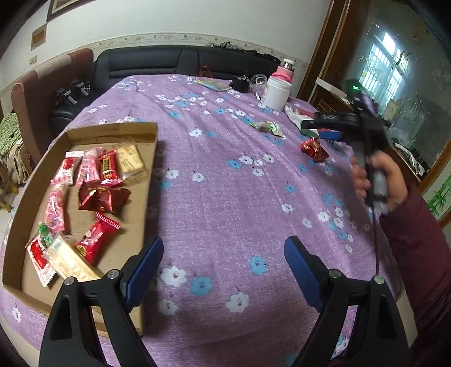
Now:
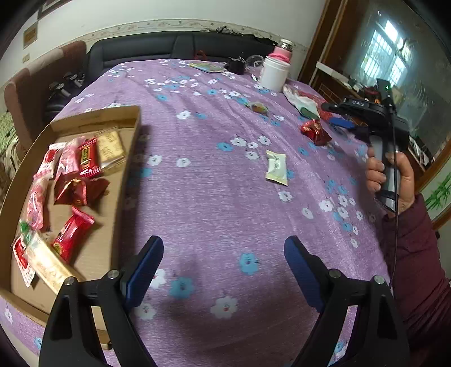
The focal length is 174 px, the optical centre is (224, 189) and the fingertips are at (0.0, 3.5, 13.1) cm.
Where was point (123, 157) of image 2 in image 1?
[143, 170]
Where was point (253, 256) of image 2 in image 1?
[261, 259]
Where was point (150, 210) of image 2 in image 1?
[171, 219]
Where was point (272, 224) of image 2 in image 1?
[277, 232]
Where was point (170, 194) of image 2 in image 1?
[188, 205]
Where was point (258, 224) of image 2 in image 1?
[264, 232]
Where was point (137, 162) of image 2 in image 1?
[156, 175]
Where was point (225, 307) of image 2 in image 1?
[238, 302]
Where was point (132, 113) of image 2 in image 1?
[149, 129]
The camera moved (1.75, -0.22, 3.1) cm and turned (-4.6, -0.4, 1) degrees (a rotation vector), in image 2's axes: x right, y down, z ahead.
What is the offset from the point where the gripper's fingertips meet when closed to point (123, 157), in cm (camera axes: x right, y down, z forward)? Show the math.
Match in image 1: (143, 170)
Lens distortion: too large to triangulate
Depth ≈ 20.1 cm
Right of the camera ≈ -13.5 cm
Down from the camera ≈ -4.3 cm
From the fingertips = (right, down, depth) − fingertips = (-13.5, -4.3, 20.1) − (0.0, 3.5, 13.1) = (-13.5, -7.8, 7.0) cm
Would closing now pinch that exact spot? no
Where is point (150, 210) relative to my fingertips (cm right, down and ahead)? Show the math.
Match in image 1: (171, 219)
Lens distortion: too large to triangulate
Depth ≈ 17.8 cm
Right of the camera ≈ -8.1 cm
Down from the camera ≈ 2.2 cm
From the fingertips = (right, down, depth) − fingertips = (-8.1, 2.2, 17.8) − (0.0, 3.5, 13.1) = (-8.1, -1.3, 4.7) cm
Would closing now pinch that exact spot? no
